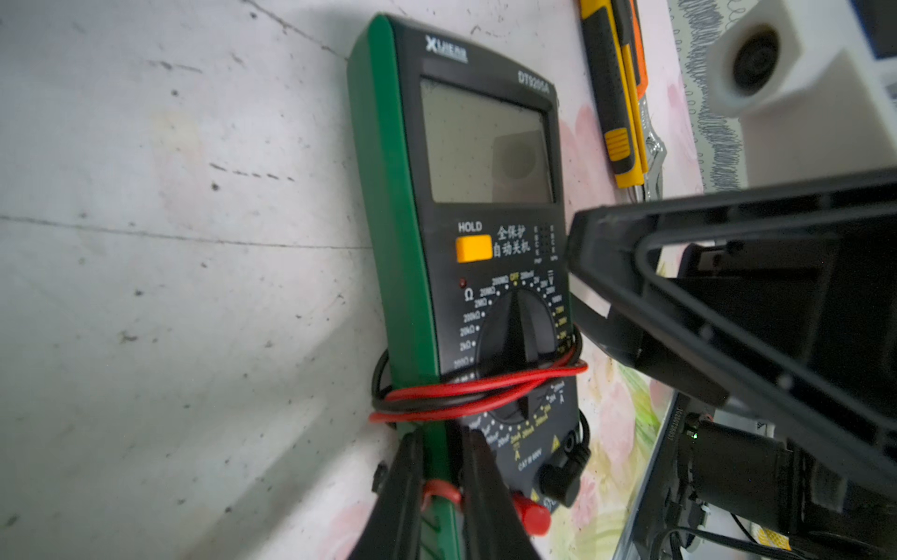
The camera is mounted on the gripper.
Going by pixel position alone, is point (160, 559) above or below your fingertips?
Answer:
below
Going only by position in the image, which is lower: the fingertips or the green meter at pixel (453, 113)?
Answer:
the fingertips
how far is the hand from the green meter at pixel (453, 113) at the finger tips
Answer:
approx. 9.7 centimetres
